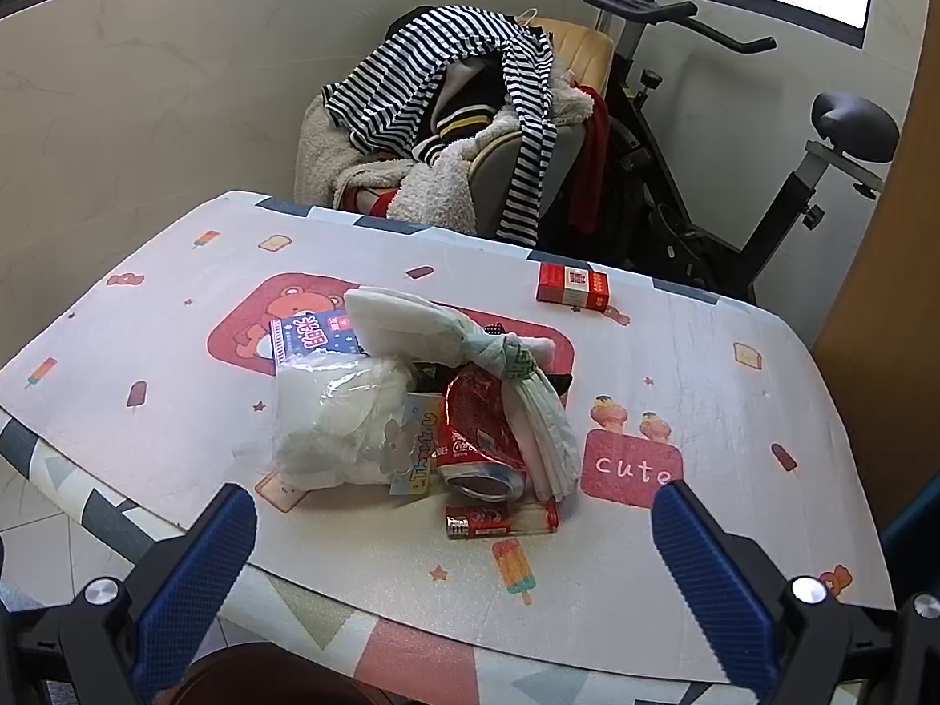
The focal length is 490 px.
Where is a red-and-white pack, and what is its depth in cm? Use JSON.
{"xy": [572, 288], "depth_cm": 57.6}
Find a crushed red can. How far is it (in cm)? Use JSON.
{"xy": [480, 428], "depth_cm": 35.0}
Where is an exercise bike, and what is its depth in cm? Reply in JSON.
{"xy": [773, 226], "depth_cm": 85.5}
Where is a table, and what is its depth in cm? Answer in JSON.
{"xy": [736, 400], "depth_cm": 47.2}
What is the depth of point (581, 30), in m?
0.94
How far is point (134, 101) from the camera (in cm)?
87.5
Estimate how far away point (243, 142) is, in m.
1.09
